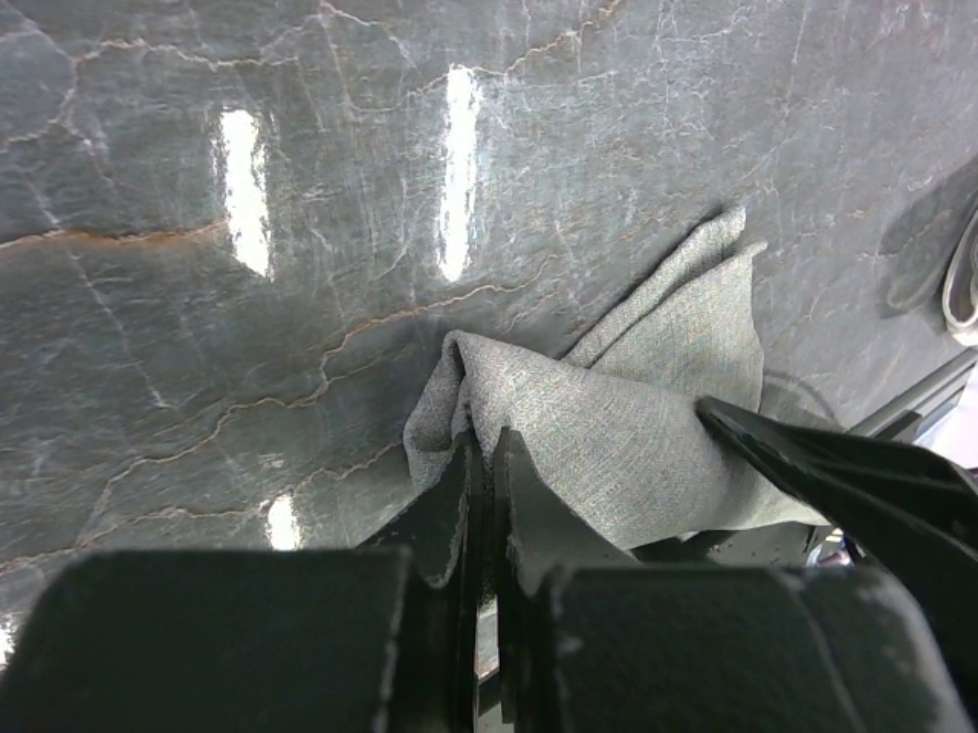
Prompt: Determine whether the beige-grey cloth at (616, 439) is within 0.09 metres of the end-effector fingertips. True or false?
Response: true

